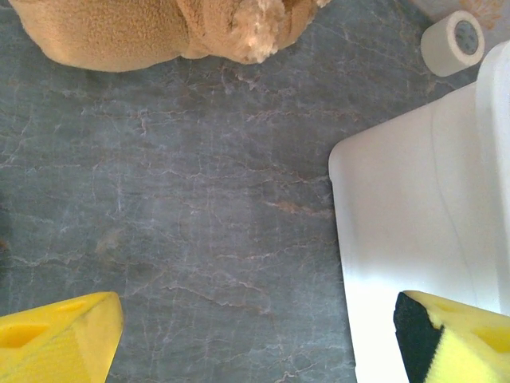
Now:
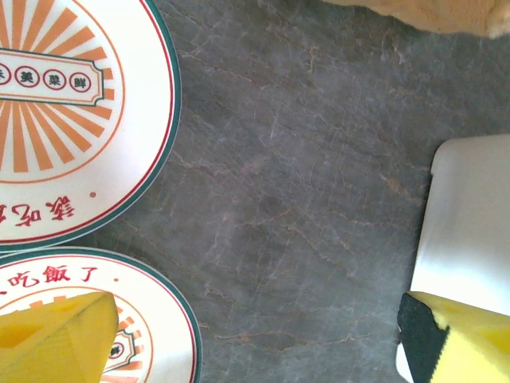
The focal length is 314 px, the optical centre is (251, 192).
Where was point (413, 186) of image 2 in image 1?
[314, 200]
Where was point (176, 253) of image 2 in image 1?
hidden
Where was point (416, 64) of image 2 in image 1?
[271, 83]
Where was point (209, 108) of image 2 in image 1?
[41, 205]
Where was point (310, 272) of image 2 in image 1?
[212, 323]
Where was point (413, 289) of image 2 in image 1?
[348, 305]
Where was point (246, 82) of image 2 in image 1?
[75, 168]
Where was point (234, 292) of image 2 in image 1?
[126, 367]
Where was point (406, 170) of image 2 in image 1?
[297, 187]
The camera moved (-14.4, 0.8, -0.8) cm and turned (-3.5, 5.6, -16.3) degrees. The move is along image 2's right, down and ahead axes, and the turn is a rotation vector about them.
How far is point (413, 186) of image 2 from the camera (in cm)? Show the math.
Match in image 1: (314, 200)
Lens distortion: small
With the camera's turn undone = (314, 200) rotated by (3.5, -5.6, 16.3) degrees = (281, 194)
Shift in x = 281 - 413 = -132 px
Pixels from centre = 281 - 251 = 30 px
Depth = (focal length * move right - pixels from centre * move ahead) / shift = (314 * (-14.4) - 30 * (-0.8)) / (-132) = (-4521.6 - (-24)) / (-132) = -4497.6 / (-132) = 34.1 cm
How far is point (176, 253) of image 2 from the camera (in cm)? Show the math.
Match in image 1: hidden, so can't triangulate
Estimated depth: about 22.7 cm
